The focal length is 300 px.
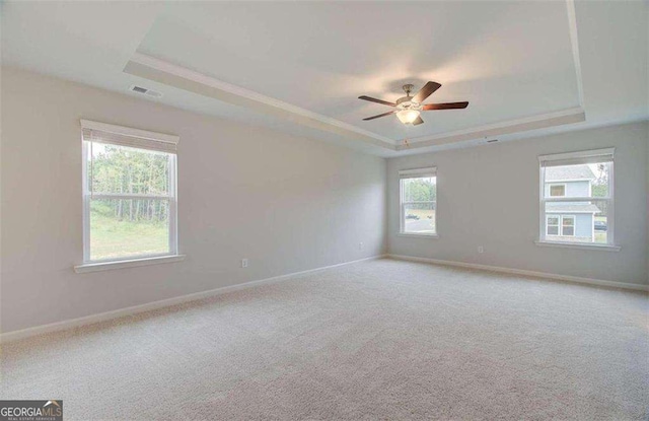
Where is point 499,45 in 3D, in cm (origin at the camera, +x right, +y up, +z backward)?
(155, 146, -262)

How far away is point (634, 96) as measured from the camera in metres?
3.39

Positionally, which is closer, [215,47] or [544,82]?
[215,47]

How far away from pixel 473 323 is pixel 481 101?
9.44 ft

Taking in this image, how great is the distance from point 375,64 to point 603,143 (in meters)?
4.18

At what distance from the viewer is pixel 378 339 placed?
2.75 meters

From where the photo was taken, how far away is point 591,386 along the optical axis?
2016mm

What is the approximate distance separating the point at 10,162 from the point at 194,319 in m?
2.23

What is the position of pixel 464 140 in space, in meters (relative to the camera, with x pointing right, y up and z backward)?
(2.62, 1.31, -5.54)

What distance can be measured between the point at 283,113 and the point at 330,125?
1.00m

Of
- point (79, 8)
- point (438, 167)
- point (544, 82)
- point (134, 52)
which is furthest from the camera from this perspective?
point (438, 167)

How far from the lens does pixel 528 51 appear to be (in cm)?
271

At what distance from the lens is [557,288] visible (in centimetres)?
441

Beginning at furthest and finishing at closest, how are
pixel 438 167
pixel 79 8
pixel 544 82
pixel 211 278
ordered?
pixel 438 167 > pixel 211 278 > pixel 544 82 > pixel 79 8

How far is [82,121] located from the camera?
306cm

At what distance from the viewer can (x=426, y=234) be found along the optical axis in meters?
6.65

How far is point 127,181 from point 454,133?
5344 mm

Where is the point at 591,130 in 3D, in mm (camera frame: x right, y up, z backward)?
(4238, 1271, -4699)

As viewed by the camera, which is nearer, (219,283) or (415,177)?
(219,283)

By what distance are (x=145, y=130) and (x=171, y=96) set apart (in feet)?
1.71

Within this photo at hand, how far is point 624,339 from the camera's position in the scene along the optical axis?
8.89ft

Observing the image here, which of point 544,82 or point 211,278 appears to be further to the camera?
point 211,278

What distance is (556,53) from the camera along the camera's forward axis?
2.74 metres
